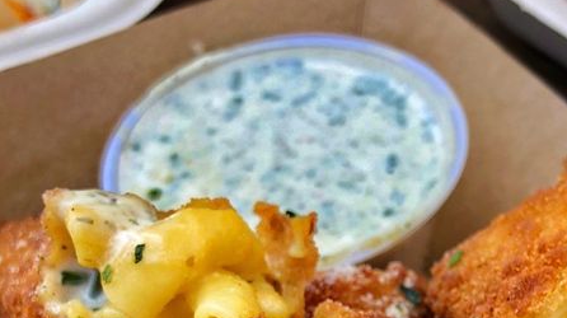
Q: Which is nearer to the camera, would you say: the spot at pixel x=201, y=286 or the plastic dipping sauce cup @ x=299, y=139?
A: the spot at pixel x=201, y=286
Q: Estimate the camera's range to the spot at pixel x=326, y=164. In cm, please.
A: approx. 31.2 centimeters
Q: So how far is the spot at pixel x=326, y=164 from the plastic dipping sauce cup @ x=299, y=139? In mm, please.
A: approx. 9 millimeters
